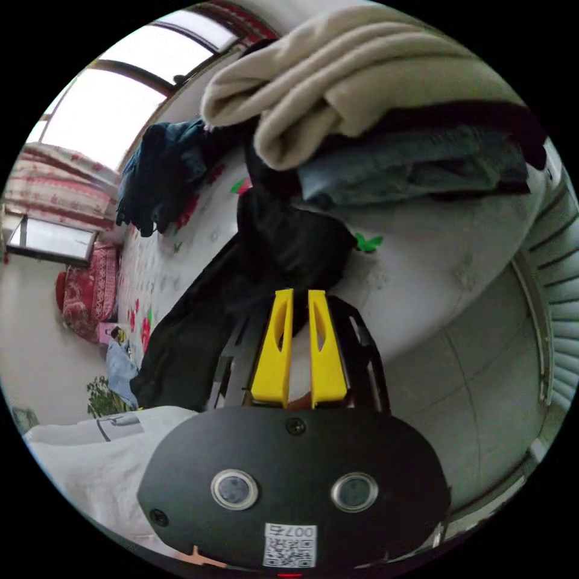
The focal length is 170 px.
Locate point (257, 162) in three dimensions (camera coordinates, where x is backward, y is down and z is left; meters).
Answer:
(-0.247, -0.242, 0.061)

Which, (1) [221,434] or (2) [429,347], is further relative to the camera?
(2) [429,347]

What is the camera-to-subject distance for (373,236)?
0.680 feet

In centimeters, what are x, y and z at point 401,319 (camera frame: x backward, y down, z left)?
(-18.0, 2.8, -13.5)

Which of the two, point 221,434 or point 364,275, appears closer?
point 221,434

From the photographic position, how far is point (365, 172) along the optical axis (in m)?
0.146

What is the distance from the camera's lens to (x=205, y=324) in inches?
13.44

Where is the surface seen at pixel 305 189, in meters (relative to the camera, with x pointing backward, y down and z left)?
(-0.212, -0.151, -0.021)

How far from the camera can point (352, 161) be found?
0.476 feet

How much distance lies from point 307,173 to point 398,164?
11.8 cm

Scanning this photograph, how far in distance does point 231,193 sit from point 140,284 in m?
0.774

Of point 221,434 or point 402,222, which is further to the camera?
point 402,222

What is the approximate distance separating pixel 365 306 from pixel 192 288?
0.366 m

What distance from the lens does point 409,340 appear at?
6.78 inches

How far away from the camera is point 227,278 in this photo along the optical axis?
1.051 ft

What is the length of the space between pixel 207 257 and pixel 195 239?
10.3 centimetres

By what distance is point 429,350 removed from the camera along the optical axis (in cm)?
16.0

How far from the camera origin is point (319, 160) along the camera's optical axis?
0.564ft

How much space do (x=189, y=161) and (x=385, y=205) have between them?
52.4 cm

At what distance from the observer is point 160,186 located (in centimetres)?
36.9

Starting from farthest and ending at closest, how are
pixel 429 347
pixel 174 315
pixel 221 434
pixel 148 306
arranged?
1. pixel 148 306
2. pixel 174 315
3. pixel 429 347
4. pixel 221 434

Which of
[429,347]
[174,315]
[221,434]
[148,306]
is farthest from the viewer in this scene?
[148,306]

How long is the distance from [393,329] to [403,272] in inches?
2.82
